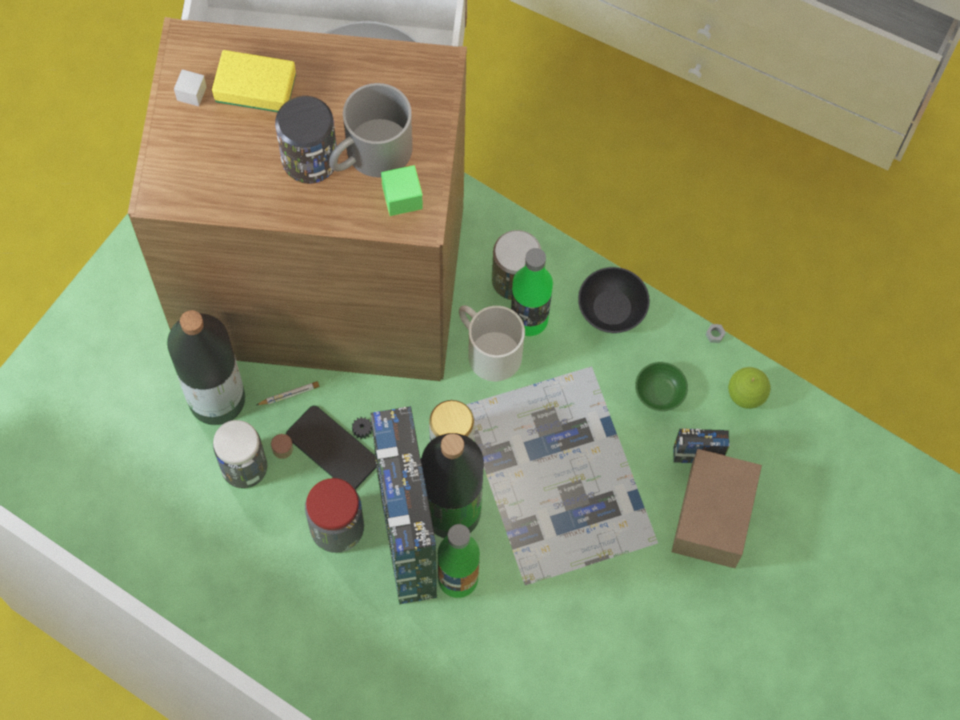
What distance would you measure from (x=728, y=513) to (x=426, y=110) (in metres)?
0.74

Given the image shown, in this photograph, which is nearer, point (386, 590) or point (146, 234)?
point (146, 234)

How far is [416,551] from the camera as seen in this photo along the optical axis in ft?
8.29

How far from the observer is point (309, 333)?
109.23 inches

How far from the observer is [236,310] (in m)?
2.72

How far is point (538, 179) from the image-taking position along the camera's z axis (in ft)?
12.87

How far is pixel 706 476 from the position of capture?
9.116ft

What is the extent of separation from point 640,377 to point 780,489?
271mm

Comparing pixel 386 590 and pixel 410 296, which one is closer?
pixel 410 296

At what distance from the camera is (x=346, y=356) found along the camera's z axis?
284.7 cm

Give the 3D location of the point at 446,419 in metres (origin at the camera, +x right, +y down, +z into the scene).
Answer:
(-0.050, 0.087, 2.755)

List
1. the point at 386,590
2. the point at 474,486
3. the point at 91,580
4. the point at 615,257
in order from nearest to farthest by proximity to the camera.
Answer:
the point at 91,580, the point at 474,486, the point at 386,590, the point at 615,257

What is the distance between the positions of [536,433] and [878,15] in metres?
1.19

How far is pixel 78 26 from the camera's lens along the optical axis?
4.04 meters

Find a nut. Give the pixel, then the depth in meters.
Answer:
[715, 338], 2.925 meters

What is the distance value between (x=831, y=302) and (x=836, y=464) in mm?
1016

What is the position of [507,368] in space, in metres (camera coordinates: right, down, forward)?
(0.042, 0.013, 2.867)

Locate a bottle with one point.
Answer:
[458, 562]

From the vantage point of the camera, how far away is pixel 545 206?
3899mm
